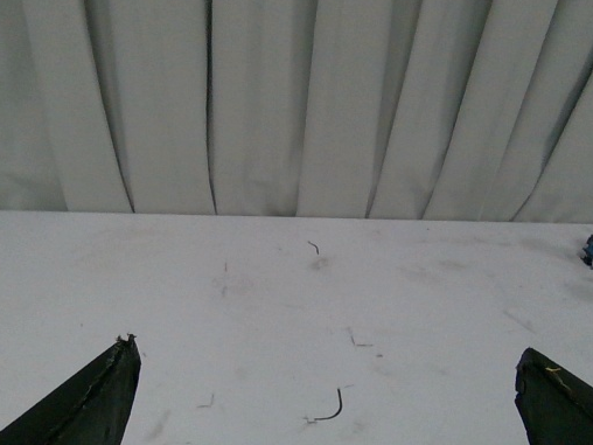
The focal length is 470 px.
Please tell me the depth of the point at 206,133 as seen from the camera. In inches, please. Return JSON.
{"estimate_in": 24}
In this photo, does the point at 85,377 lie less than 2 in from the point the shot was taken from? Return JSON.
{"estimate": false}
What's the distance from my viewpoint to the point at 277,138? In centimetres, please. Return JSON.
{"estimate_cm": 63}
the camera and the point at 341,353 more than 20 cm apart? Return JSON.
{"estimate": true}
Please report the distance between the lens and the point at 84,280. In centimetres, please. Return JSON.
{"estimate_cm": 54}
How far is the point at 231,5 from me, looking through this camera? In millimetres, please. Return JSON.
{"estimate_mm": 532}
